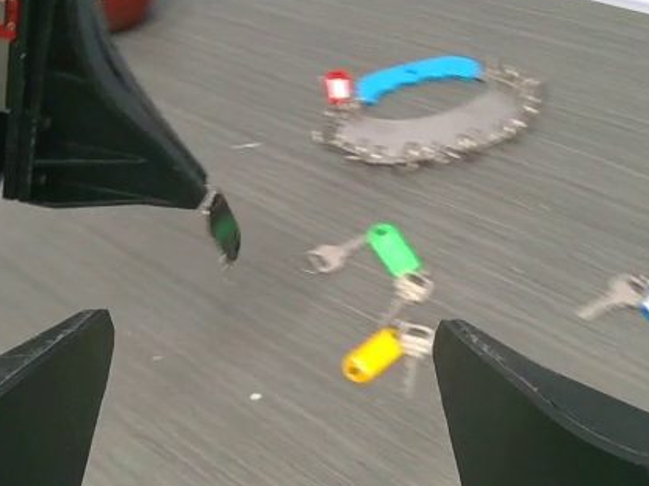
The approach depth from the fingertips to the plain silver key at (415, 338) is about 14.1 centimetres.
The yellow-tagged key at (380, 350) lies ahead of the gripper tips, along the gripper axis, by 13.4 centimetres.
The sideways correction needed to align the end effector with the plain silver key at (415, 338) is 9.3 centimetres right.
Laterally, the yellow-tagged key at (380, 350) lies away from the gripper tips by 6.9 centimetres right.
